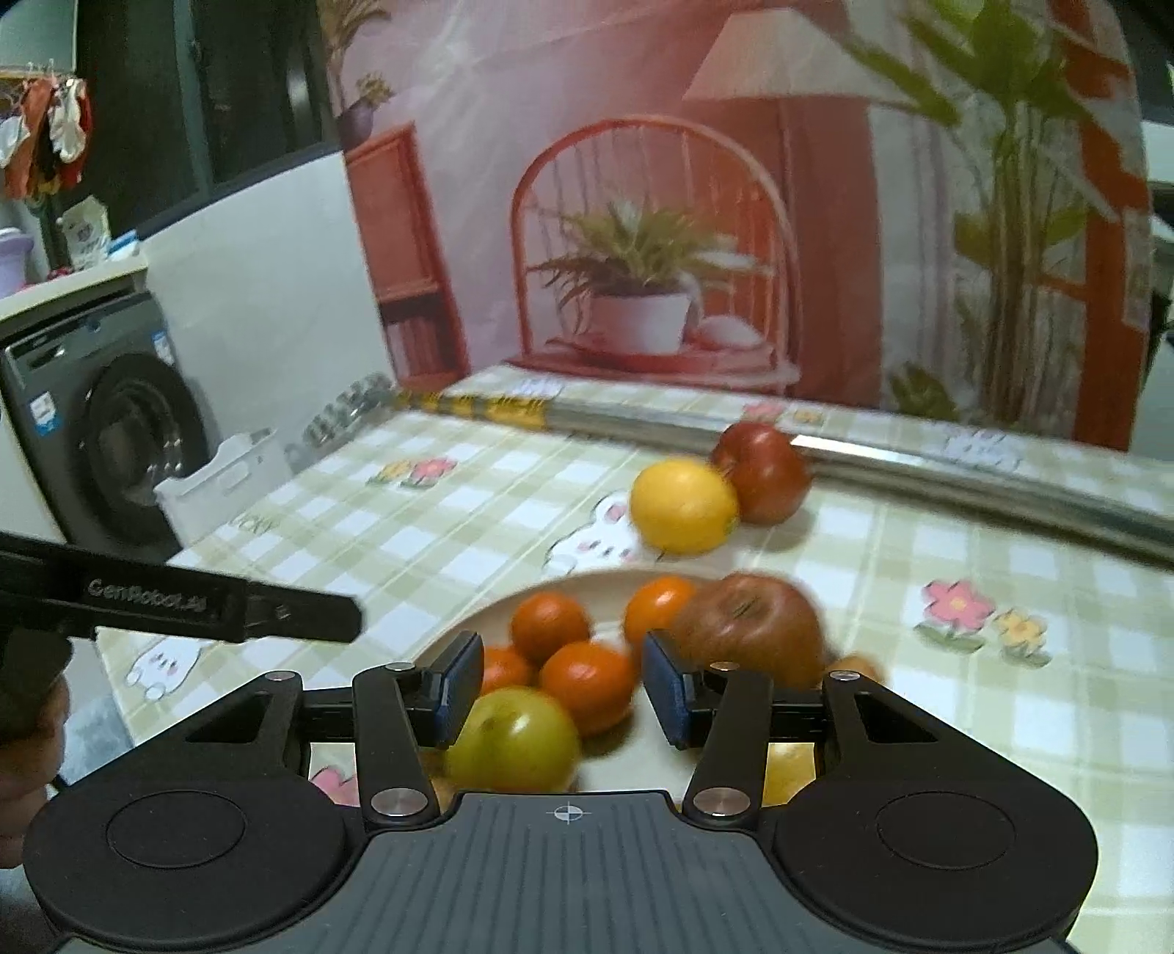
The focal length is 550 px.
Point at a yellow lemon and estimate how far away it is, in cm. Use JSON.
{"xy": [684, 505], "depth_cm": 28.8}
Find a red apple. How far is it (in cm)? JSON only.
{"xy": [764, 472], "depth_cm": 29.7}
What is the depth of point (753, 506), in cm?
30.3
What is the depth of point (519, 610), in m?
0.246
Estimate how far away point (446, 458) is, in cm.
48.8
